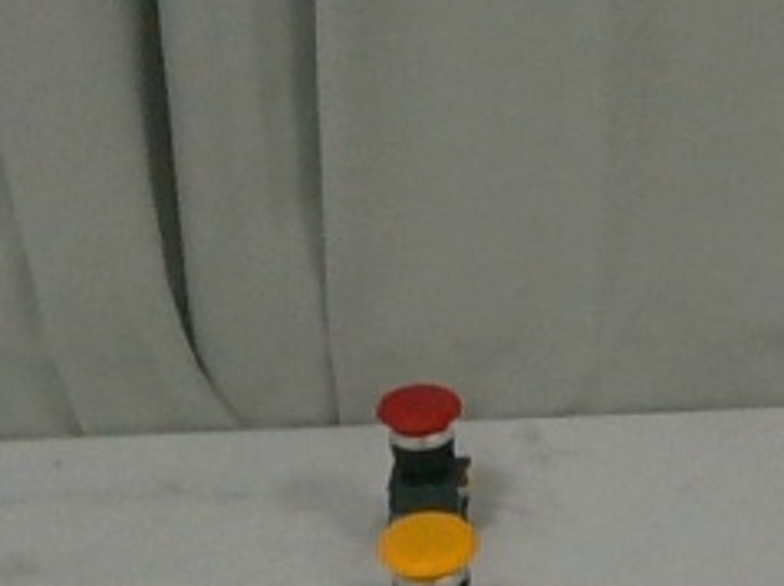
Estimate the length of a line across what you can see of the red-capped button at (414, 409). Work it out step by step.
Actual size ≈ 3.7 cm
Opposite edges: (377, 409), (459, 409)
Size in pixels = 459 - 377 = 82 px
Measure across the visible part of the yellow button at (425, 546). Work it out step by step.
Actual size ≈ 3.6 cm
Opposite edges: (380, 546), (476, 546)
Size in pixels = 476 - 380 = 96 px
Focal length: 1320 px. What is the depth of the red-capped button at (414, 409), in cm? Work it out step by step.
Depth = focal length · actual size / size in pixels = 1320 · 3.7 / 82 = 59.6 cm
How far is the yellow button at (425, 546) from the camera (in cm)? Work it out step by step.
Depth = focal length · actual size / size in pixels = 1320 · 3.6 / 96 = 49.5 cm
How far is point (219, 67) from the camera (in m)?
0.58
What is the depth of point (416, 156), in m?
0.62
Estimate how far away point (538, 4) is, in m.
0.58
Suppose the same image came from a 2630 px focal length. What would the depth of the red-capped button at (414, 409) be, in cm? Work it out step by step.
Depth = focal length · actual size / size in pixels = 2630 · 3.7 / 82 = 118.7 cm
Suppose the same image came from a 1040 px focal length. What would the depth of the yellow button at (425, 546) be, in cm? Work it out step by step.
Depth = focal length · actual size / size in pixels = 1040 · 3.6 / 96 = 39.0 cm
